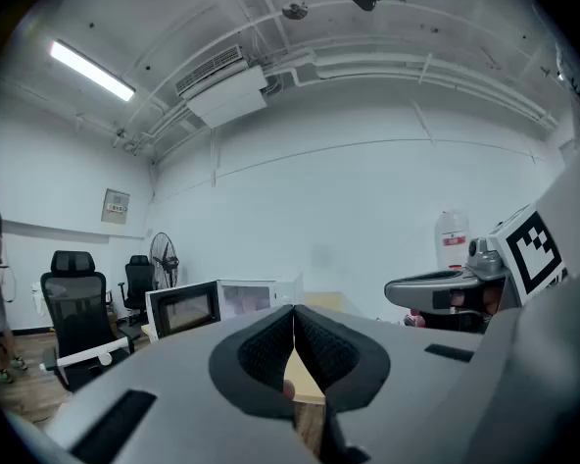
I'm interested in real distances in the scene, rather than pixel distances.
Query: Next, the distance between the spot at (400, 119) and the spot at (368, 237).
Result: My estimate is 1.4 metres.
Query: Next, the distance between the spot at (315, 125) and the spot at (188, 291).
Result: My estimate is 1.9 metres.
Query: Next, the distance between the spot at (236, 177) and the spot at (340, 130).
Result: My estimate is 1.3 metres.
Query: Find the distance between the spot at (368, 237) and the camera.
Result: Roughly 1.2 metres from the viewpoint.
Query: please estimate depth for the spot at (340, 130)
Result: 1.4 metres.
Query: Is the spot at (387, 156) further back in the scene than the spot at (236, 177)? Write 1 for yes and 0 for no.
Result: 0
